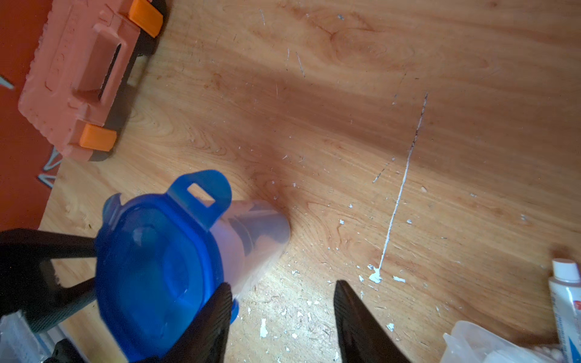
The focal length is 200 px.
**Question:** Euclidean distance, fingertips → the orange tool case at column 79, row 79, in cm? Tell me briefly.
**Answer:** Roughly 40.5 centimeters.

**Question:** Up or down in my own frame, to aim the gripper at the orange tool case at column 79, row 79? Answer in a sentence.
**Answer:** Shift up.

